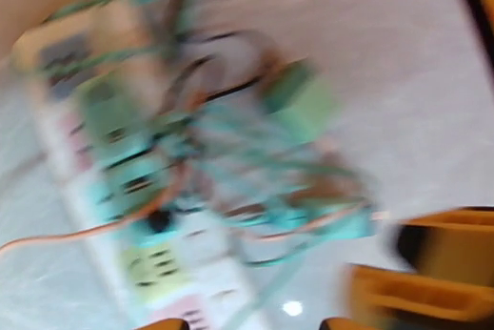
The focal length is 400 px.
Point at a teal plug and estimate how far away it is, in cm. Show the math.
Pixel: (297, 99)
Edges: (276, 75), (327, 128)
Size in pixels = √((327 − 276)² + (128 − 75)²) = 74 px
Physical size ≈ 5.2 cm
Depth = focal length × physical size / size in pixels = 400 × 5.2 / 74 = 28.1 cm
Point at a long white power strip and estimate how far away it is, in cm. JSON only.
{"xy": [186, 277], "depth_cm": 22.3}
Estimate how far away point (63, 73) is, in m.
0.210
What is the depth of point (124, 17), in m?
0.228
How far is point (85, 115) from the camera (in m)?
0.177
